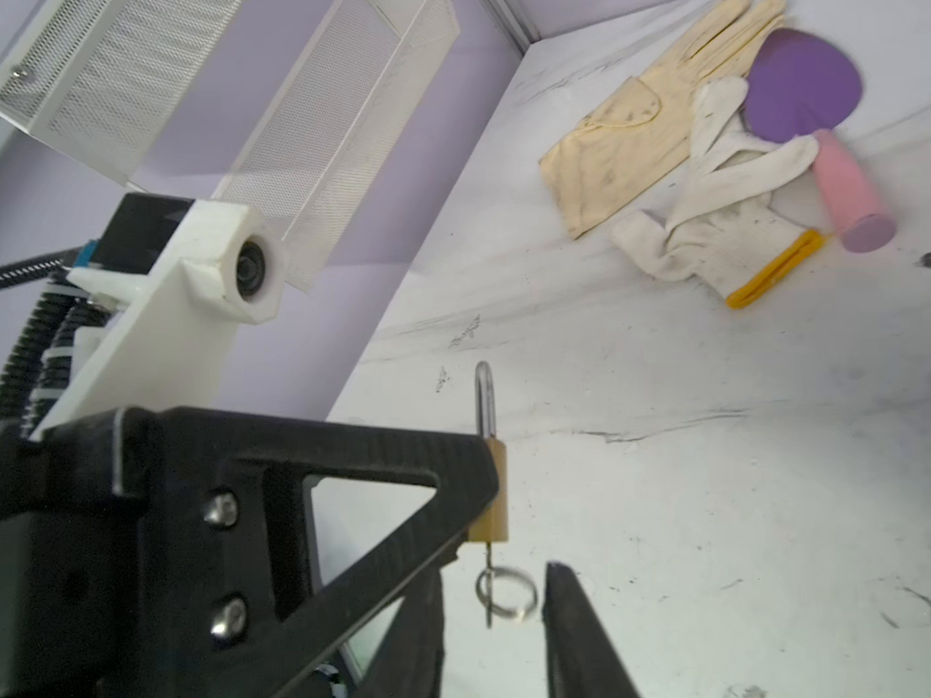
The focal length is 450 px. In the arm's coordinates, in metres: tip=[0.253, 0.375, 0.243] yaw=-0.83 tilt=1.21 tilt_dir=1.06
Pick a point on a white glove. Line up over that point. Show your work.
White glove: at (724, 238)
Going straight down, the gripper lands at: (751, 639)
Offset right in the image ≈ 0.062 m (measured parallel to the ground, though from here the point appears left of the landing spot)
Offset up in the image ≈ 0.234 m
Image right, in the arm's axes = (cos(yaw), sin(yaw)) = (cos(-0.83), sin(-0.83)) = (0.675, -0.738)
Image up, in the arm's axes = (-sin(yaw), cos(yaw)) = (0.738, 0.675)
Move = offset right · image right + offset up · image up = 0.062 · (0.675, -0.738) + 0.234 · (0.738, 0.675) = (0.215, 0.112) m
Goal = tip + move = (0.253, 0.375) + (0.215, 0.112) = (0.468, 0.487) m
Length of the move = √(0.215² + 0.112²) = 0.242 m
Lined up already (within 0.02 m)? 0.242 ≥ 0.02, so no
